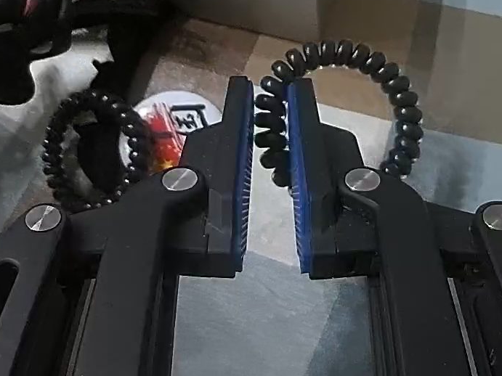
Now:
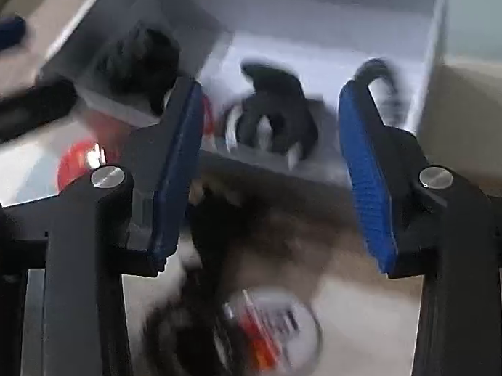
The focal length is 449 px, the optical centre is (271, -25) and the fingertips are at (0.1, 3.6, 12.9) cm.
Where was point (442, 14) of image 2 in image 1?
out of view
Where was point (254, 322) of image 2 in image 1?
[162, 120]
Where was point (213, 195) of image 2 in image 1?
out of view
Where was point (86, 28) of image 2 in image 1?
out of view
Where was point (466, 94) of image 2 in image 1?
out of view
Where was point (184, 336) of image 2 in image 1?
[88, 135]
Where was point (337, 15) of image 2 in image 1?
out of view
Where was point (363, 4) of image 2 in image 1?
out of view
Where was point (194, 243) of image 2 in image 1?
[107, 40]
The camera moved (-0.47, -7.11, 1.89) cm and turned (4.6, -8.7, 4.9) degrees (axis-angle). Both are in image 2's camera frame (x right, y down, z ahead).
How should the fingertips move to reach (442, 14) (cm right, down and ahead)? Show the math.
Same point in image 1: out of view, so can't triangulate
Depth ≈ 17.5 cm
Right of the camera ≈ 7.0 cm
Down from the camera ≈ 1.6 cm
Offset = (right, down, depth) - fingertips = (7.0, 1.6, 17.5) - (0.1, 3.6, 12.9) = (6.9, -2.0, 4.6) cm
Between the fingers? no
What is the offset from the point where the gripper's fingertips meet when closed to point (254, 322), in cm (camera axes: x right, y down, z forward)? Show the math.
Same point in image 1: (162, 120)
Lens distortion: too large to triangulate
Depth ≈ 14.5 cm
Right of the camera ≈ -0.7 cm
Down from the camera ≈ 14.4 cm
Offset = (right, down, depth) - fingertips = (-0.7, 14.4, 14.5) - (0.1, 3.6, 12.9) = (-0.8, 10.8, 1.6) cm
Between the fingers? no
